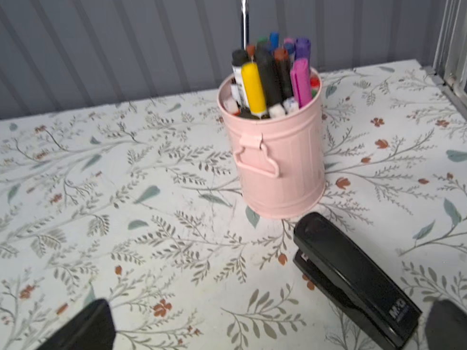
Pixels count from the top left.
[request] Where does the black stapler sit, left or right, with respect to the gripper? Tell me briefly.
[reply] I'm going with right.
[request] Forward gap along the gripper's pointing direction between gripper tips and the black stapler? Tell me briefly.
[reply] I'd say 3.6 inches.
